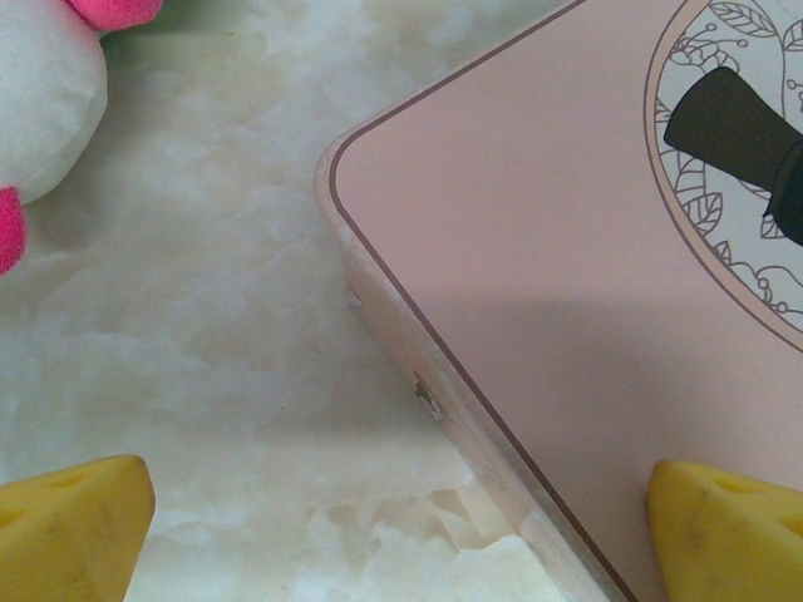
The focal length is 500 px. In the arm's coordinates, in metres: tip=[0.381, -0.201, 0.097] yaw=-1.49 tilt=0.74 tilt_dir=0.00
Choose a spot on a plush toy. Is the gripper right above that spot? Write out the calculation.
Plush toy: pixel (52, 53)
Where the gripper would land: (378, 467)
Gap right in the picture ≈ -0.105 m
Gap up in the picture ≈ 0.123 m
Picture right, in the arm's axes = (cos(yaw), sin(yaw)) = (cos(-1.49), sin(-1.49)) = (0.081, -0.997)
Picture up, in the arm's axes = (-sin(yaw), cos(yaw)) = (0.997, 0.081)
Move = gap right × picture right + gap up × picture up = -0.105 × (0.081, -0.997) + 0.123 × (0.997, 0.081) = (0.114, 0.115) m
New position = tip + move = (0.381, -0.201) + (0.114, 0.115) = (0.495, -0.086) m
Distance to move = √(0.114² + 0.115²) = 0.162 m
Lined up (within 0.02 m)? 0.162 ≥ 0.02, so no
